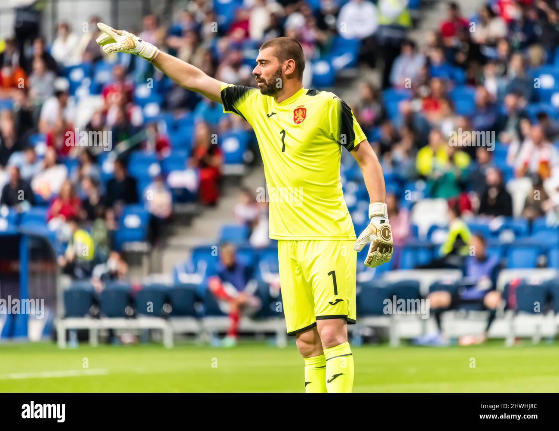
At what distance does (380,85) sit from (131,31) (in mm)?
6508

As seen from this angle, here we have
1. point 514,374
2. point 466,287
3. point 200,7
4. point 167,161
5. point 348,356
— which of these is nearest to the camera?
point 348,356

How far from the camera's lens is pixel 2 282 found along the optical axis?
1708cm

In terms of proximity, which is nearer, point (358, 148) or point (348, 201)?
point (358, 148)

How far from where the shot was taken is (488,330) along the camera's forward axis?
15148mm

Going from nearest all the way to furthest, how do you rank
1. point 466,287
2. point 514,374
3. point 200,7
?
1. point 514,374
2. point 466,287
3. point 200,7

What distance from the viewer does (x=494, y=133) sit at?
700 inches

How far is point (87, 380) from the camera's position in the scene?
10.9 metres

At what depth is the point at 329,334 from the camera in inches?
267

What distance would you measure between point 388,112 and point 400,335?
4.95m

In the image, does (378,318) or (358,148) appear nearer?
(358,148)

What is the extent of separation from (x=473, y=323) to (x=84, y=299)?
5.87 metres

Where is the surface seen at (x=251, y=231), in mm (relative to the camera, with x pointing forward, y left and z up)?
(17391, 448, -260)

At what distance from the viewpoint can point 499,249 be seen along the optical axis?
15672 millimetres

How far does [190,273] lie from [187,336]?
1.02m

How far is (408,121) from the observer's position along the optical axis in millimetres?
17906

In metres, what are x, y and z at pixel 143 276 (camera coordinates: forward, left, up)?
(18.17, 2.29, -1.03)

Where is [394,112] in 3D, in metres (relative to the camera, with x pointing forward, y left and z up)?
(19.09, -2.04, 1.83)

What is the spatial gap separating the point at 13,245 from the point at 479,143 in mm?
7746

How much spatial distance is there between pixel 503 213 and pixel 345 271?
9802mm

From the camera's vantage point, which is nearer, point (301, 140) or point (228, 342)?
point (301, 140)

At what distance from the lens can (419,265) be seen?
15977mm

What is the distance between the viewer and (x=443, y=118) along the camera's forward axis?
1783 centimetres
